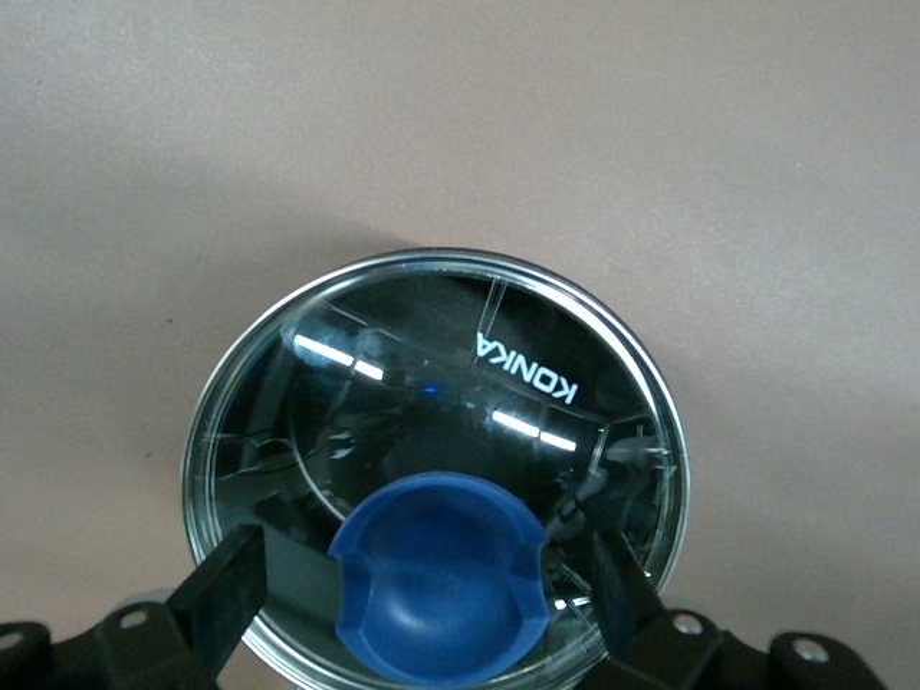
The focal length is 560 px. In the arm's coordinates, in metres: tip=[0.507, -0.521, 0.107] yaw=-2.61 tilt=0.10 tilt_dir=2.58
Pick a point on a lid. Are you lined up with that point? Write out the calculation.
Lid: at (423, 360)
Going straight down, the gripper lands at: (429, 561)
Offset right in the image ≈ 0.000 m
Offset up in the image ≈ 0.052 m
Image right, in the arm's axes = (cos(yaw), sin(yaw)) = (cos(-2.61), sin(-2.61)) = (-0.862, -0.507)
Image up, in the arm's axes = (-sin(yaw), cos(yaw)) = (0.507, -0.862)
Move = offset right × image right + offset up × image up = 0.000 × (-0.862, -0.507) + 0.052 × (0.507, -0.862) = (0.026, -0.045) m
New position = tip + move = (0.507, -0.521) + (0.026, -0.045) = (0.533, -0.566) m
Distance to move = √(0.026² + (-0.045)²) = 0.052 m
Lined up (within 0.02 m)? 0.052 ≥ 0.02, so no
